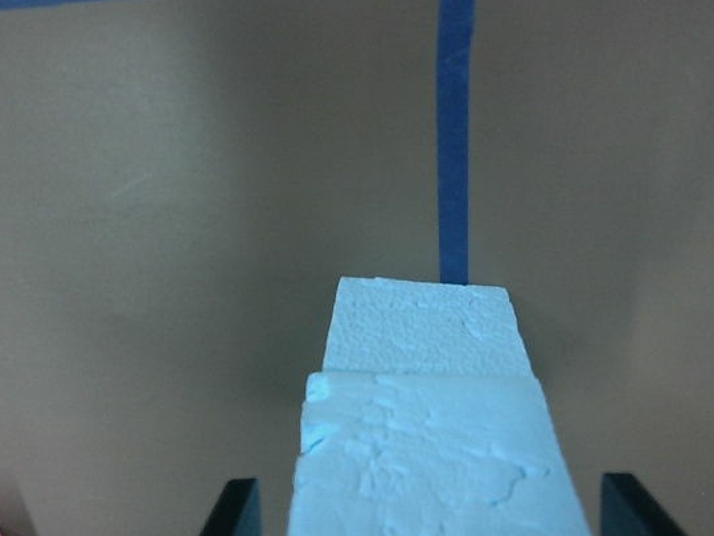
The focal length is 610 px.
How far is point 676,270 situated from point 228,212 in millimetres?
155

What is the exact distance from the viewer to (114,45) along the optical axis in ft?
0.622

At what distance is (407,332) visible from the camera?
0.184 metres

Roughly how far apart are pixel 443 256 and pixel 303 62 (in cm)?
7.8

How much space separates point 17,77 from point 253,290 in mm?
100

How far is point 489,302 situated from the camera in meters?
0.203

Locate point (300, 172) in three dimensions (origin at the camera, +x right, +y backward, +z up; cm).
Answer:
(-1.8, -20.2, 3.1)

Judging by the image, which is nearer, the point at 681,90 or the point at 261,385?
the point at 681,90

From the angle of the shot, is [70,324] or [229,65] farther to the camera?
[70,324]

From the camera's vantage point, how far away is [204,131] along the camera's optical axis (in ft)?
0.652

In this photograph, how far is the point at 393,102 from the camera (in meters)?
0.191

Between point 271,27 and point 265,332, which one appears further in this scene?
point 265,332

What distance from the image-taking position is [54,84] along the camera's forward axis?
195 millimetres

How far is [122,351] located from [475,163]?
148 mm

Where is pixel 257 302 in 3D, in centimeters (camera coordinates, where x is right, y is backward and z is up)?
(-3.6, -22.3, -1.2)

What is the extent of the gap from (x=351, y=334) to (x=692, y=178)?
0.396 ft

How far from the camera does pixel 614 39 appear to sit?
0.179 m

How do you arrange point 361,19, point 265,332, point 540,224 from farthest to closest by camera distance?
point 265,332 > point 540,224 > point 361,19

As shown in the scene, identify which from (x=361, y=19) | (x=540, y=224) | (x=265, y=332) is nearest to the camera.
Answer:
(x=361, y=19)

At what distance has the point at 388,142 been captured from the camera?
196mm

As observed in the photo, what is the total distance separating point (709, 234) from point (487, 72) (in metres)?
0.094

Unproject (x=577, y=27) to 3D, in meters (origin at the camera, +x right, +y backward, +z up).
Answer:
(0.064, -0.178, 0.071)

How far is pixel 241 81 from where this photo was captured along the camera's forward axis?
0.628 ft
